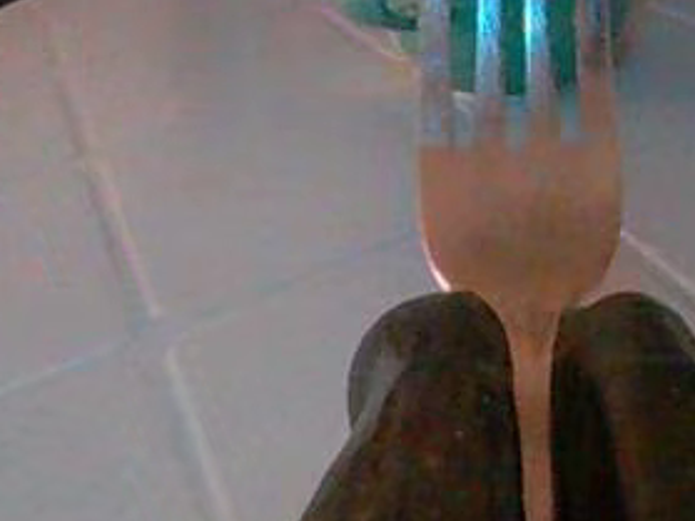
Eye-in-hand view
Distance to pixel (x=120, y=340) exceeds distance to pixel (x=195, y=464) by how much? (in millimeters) 39 mm
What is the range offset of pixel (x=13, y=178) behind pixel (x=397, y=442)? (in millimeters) 231 mm
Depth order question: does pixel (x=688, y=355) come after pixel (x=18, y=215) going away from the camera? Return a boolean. false
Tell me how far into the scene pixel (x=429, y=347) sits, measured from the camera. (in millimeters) 82 mm
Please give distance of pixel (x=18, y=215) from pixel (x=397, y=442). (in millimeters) 227 mm
